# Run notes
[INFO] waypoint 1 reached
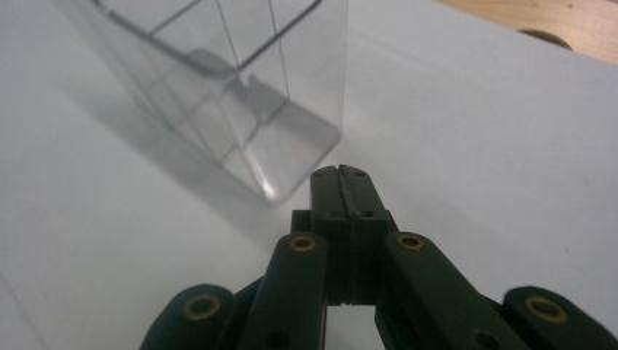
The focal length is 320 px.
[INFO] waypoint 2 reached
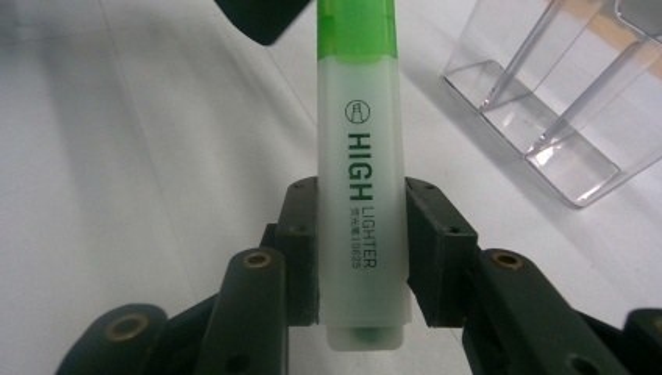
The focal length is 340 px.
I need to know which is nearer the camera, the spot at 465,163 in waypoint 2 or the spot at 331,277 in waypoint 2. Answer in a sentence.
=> Comparing the spot at 465,163 in waypoint 2 and the spot at 331,277 in waypoint 2, the smaller distance from the camera belongs to the spot at 331,277 in waypoint 2.
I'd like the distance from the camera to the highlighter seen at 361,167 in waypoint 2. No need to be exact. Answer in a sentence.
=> From where the picture was taken, the highlighter seen at 361,167 in waypoint 2 is about 8 centimetres away.
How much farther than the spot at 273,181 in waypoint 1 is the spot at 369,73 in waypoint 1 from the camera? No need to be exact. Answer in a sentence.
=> The front-to-back separation from the spot at 273,181 in waypoint 1 back to the spot at 369,73 in waypoint 1 is 4 centimetres.
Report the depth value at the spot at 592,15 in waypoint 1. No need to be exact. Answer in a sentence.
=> The z-distance from the camera to the spot at 592,15 in waypoint 1 is 24 centimetres.
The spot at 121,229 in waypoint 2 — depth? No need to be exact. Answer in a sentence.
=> As far as I can tell, the spot at 121,229 in waypoint 2 is 15 centimetres from the camera.
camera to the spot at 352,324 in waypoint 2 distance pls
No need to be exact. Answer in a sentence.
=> In camera coordinates, the spot at 352,324 in waypoint 2 has a depth of 8 centimetres.
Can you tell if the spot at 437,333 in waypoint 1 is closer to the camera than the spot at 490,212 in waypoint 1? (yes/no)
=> Yes
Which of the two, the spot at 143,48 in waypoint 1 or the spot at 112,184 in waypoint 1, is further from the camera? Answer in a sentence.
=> Ranking the spot at 143,48 in waypoint 1 and the spot at 112,184 in waypoint 1 by depth, the farther comes out as the spot at 112,184 in waypoint 1.
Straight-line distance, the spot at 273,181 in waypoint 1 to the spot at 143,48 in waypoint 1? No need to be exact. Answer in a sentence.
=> distance from the spot at 273,181 in waypoint 1 to the spot at 143,48 in waypoint 1 is roughly 8 centimetres
